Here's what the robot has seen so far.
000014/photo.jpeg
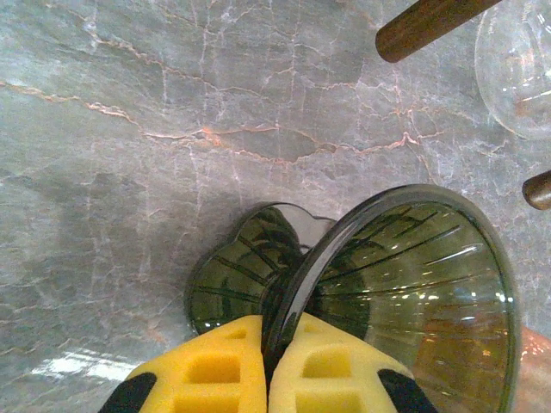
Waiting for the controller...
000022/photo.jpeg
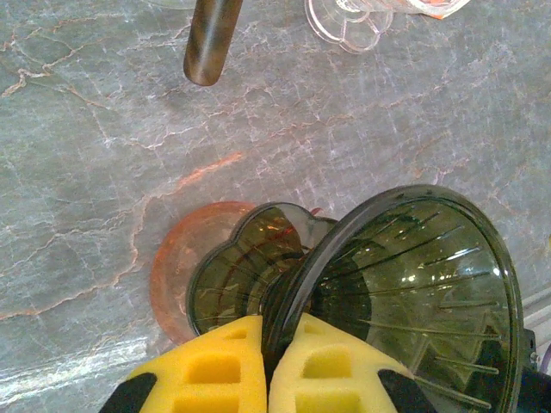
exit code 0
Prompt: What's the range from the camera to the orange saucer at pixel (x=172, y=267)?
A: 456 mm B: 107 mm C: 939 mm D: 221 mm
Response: D

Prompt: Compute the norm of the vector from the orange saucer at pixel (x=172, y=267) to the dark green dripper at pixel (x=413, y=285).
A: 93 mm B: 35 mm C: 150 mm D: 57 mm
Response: C

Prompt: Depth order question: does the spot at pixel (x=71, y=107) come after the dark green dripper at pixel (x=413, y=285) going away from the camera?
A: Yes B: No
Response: A

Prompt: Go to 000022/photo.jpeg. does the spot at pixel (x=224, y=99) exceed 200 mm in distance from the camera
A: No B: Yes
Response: B

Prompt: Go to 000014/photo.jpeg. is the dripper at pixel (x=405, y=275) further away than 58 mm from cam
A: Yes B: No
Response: A

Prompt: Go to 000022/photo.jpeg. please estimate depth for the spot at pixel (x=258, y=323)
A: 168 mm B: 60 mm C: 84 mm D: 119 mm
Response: C

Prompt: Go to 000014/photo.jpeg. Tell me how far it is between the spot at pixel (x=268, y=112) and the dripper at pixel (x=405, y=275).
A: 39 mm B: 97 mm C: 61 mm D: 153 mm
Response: B

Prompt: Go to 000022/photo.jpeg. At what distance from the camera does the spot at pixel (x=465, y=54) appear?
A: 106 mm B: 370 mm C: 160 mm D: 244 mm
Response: B

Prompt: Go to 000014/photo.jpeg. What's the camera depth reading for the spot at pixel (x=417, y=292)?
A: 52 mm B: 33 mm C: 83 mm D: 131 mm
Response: D

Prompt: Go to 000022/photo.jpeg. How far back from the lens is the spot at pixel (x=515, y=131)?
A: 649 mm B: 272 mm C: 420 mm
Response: C

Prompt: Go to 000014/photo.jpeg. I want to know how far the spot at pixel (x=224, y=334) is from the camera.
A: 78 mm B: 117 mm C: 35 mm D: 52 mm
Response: A

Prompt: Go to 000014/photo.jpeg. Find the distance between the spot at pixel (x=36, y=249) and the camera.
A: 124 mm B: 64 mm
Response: A

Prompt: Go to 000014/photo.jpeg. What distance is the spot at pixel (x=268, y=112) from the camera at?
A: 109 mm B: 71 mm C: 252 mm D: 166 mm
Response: D

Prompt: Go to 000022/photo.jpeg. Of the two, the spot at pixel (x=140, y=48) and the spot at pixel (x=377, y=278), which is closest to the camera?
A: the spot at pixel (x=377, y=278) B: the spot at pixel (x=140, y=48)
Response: A

